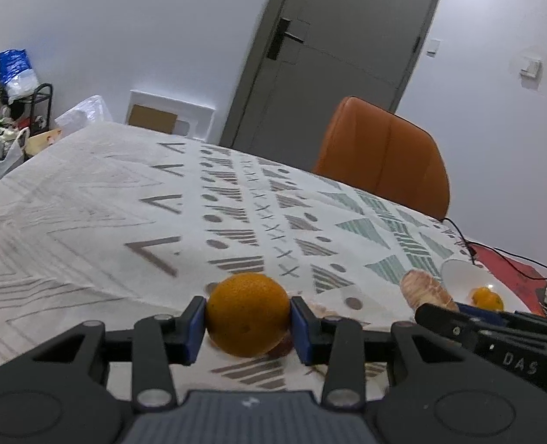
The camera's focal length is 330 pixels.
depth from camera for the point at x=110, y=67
The camera is 140.6 cm from the point at x=110, y=67.

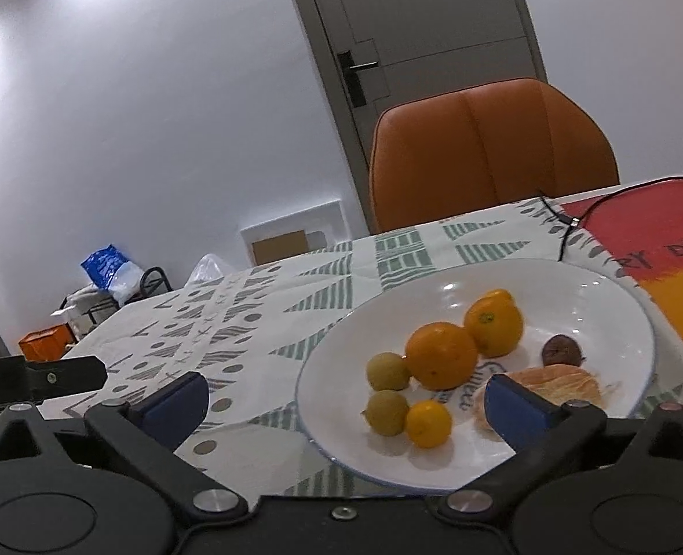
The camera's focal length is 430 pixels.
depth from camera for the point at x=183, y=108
The camera is 170.7 cm from the point at x=183, y=108.

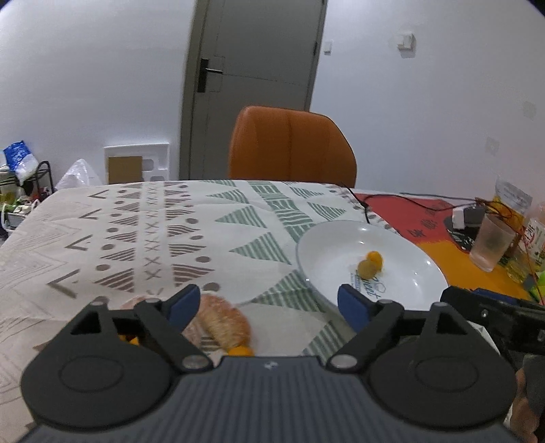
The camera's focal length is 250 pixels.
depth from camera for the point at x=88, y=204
The camera is 37.8 cm from the point at x=88, y=204.

